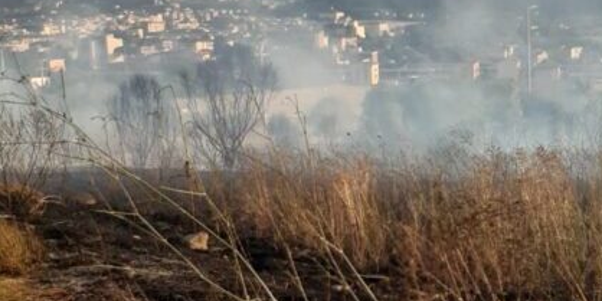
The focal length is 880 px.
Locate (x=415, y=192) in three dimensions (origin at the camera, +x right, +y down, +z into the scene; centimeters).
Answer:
(108, 39, 818)

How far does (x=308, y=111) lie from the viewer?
40.6m

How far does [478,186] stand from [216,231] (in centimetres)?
257

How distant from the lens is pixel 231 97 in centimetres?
2960

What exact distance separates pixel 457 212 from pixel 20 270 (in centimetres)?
357

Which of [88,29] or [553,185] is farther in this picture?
[88,29]

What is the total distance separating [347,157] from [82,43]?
3791 cm

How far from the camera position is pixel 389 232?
707 centimetres

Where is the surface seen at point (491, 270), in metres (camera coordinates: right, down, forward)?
(1.30, 0.82, 5.92)

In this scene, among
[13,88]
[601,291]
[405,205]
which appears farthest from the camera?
[13,88]

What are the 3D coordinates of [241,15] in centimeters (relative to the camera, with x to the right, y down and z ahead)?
(-344, -786, 5103)

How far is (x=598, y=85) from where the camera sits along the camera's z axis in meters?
38.0

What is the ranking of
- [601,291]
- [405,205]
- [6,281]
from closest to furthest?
[601,291] < [6,281] < [405,205]

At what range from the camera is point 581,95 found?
122 feet

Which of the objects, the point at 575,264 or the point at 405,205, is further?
the point at 405,205

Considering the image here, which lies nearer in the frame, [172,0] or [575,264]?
[575,264]

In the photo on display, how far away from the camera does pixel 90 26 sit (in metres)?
47.7

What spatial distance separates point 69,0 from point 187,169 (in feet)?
161

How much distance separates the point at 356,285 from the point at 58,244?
3304mm

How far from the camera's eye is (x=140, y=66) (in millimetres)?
43177

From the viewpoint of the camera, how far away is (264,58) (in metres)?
44.3

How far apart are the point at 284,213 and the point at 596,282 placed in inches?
137

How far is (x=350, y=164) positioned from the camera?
8640 millimetres
